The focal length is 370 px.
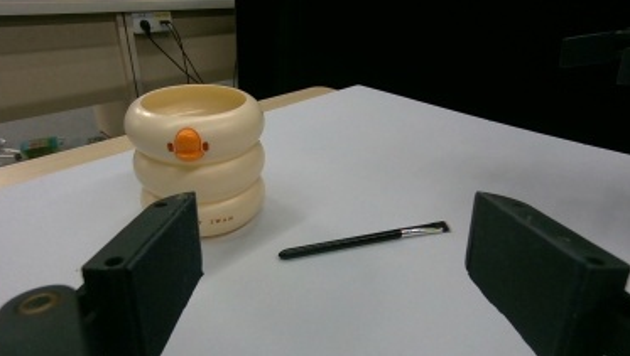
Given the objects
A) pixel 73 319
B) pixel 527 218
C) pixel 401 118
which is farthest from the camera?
pixel 401 118

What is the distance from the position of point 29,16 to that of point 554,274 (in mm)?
1696

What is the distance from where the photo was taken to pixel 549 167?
444 mm

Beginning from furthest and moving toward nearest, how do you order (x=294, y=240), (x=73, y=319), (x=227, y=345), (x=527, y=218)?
(x=294, y=240) > (x=227, y=345) > (x=527, y=218) > (x=73, y=319)

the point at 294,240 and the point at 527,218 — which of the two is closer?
the point at 527,218

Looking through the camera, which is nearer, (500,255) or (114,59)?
(500,255)

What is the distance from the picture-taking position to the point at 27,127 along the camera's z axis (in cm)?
191.7

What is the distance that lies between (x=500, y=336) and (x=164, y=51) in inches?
68.74

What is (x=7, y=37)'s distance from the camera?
4.105 ft

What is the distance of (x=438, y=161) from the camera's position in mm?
442

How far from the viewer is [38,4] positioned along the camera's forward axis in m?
1.207

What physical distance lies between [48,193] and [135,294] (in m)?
0.339

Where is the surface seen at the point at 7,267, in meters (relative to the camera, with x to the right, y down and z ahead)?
(-0.210, 0.061, 0.241)

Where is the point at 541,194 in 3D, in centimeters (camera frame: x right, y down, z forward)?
(23.7, 1.8, 38.7)

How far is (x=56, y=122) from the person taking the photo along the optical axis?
1967 millimetres

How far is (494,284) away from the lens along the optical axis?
3.57 inches

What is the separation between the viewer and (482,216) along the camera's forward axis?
0.314ft

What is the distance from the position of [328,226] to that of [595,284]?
0.822 ft

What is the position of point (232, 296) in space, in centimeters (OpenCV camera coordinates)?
(-5.4, 7.8, 23.7)

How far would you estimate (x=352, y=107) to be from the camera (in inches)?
23.44

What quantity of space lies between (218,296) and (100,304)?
18.4cm

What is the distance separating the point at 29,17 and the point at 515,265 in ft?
5.539
